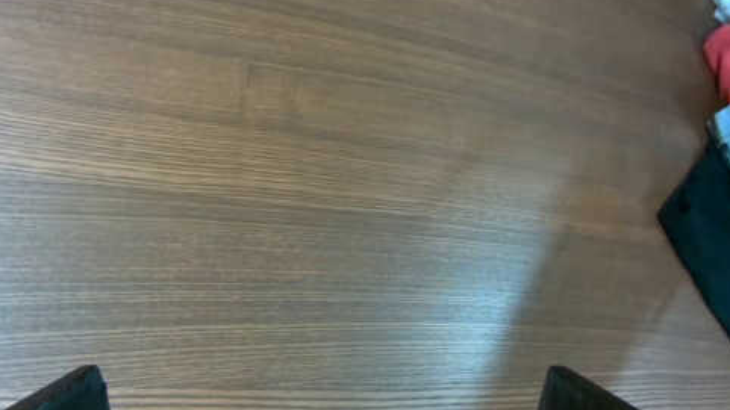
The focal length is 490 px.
Distance of pixel 65,292 from the lens? Reply in plain English.
Maybe 10.2 inches.
Distance of pixel 68,108 from the lens? Reply in plain English.
Maybe 11.3 inches.
Distance of pixel 367,97 from the lens? Reply in plain English.
Maybe 15.2 inches.
